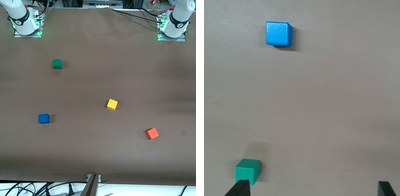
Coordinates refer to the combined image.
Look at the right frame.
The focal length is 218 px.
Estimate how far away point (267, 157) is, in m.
0.600
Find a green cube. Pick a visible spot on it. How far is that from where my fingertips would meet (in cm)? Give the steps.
Where the fingertips would meet: at (316, 186), depth ≈ 16.4 cm
Green cube: at (248, 171), depth ≈ 55.5 cm
Forward = object depth - fingertip depth = 55.5 - 16.4 = 39.1 cm
Right of the fingertips ≈ -20.0 cm
Down from the fingertips ≈ 10.3 cm
Straight-line distance = sqrt(forward^2 + right^2 + down^2) = sqrt(39.1^2 + (-20.0)^2 + 10.3^2) = 45.1 cm
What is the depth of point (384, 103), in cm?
56.3
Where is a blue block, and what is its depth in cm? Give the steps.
Location: (278, 33)
Opposite edges: (265, 34), (293, 34)
Size in the image = 293 - 265 = 28 px
Actual size ≈ 6.1 cm
Depth = focal length * actual size / size in the image = 218 * 6.1 / 28 = 47.5 cm
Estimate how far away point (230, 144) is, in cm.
59.4
